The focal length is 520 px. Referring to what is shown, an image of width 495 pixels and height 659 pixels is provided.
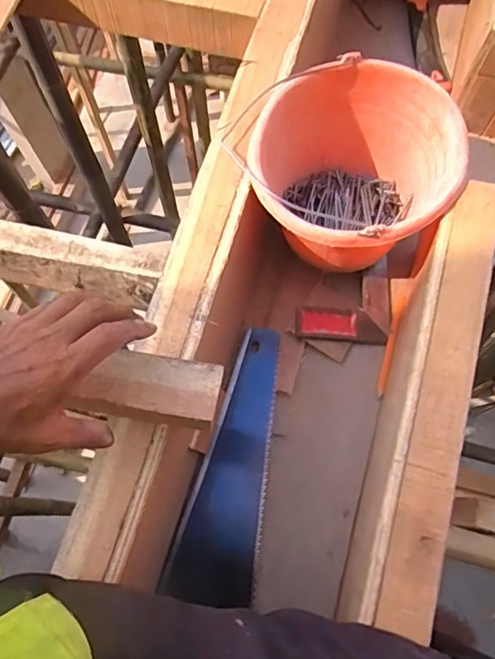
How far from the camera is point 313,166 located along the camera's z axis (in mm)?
754

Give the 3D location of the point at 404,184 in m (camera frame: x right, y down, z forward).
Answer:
(0.216, -0.201, 0.717)

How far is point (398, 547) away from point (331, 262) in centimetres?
34.1

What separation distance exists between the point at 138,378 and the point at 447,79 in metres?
0.720

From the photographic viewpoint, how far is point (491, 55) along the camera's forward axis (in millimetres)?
666

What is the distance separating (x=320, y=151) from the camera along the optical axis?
2.547 ft

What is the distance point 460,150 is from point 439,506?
377mm

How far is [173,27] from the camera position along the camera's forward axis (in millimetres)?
698

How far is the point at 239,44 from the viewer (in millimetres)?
719

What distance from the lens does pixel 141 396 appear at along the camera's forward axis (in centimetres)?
42.6

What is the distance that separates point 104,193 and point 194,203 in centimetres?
165.9

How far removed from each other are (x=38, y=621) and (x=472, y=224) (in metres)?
0.516

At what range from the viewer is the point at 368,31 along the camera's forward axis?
2.923 ft

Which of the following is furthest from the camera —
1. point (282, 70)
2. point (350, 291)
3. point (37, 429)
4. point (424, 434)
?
point (350, 291)

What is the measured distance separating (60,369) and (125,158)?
214.2cm

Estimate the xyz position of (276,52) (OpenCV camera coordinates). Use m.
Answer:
(0.036, -0.347, 0.649)

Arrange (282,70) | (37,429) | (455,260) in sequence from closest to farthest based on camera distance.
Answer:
(37,429)
(455,260)
(282,70)

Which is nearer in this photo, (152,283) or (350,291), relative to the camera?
(152,283)

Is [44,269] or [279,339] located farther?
[279,339]

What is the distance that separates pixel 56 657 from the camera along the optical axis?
294 mm

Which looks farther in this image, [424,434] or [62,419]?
[424,434]

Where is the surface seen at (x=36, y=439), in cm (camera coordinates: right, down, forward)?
(-14.7, 7.7, 36.1)

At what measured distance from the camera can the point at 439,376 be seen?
0.494 meters
